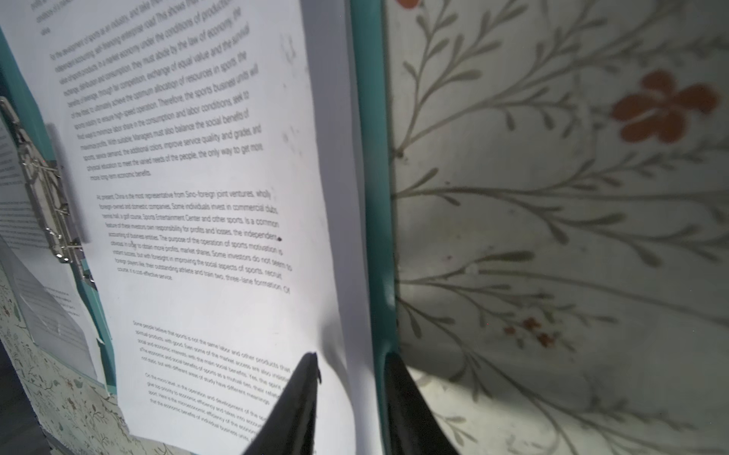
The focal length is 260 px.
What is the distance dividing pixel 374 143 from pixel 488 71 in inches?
1.33

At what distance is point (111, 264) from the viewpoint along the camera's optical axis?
0.163 metres

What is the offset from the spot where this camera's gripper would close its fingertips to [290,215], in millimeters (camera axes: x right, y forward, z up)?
(-22, 2, 53)

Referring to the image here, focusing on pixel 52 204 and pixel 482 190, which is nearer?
pixel 482 190

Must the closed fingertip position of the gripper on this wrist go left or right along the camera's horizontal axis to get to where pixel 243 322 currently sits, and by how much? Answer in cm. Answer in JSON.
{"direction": "left", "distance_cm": 5.1}

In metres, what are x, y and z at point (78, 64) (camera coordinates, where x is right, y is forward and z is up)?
(-0.136, 0.127, 0.074)

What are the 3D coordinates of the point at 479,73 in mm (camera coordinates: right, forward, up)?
(33, 65, 36)

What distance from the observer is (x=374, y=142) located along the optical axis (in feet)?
0.257

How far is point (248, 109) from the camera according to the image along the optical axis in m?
0.091

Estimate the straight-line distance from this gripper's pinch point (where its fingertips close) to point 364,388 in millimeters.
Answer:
14

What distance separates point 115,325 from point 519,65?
25.8 centimetres

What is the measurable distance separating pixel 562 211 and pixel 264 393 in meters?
0.146

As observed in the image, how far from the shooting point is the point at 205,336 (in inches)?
5.48

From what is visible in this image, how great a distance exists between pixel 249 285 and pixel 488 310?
0.314ft

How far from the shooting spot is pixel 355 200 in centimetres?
8.4

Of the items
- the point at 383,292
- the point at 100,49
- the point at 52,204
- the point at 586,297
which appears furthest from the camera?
the point at 52,204

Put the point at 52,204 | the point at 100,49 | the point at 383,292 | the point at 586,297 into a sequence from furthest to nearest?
the point at 52,204, the point at 100,49, the point at 383,292, the point at 586,297

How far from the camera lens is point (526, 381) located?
0.079m

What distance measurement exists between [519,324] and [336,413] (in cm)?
8.3

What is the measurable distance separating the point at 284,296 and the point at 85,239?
160 millimetres

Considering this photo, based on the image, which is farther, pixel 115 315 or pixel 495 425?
pixel 115 315

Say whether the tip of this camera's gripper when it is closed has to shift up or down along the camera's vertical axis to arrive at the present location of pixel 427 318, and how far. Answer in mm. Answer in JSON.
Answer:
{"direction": "up", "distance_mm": 19}

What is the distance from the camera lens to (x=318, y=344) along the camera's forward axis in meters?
0.106

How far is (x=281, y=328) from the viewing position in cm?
11.4

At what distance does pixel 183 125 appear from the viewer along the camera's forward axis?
4.20 inches

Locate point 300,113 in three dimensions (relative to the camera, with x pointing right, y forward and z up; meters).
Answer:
(-0.016, 0.083, 0.033)

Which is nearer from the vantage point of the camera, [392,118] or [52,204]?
[392,118]
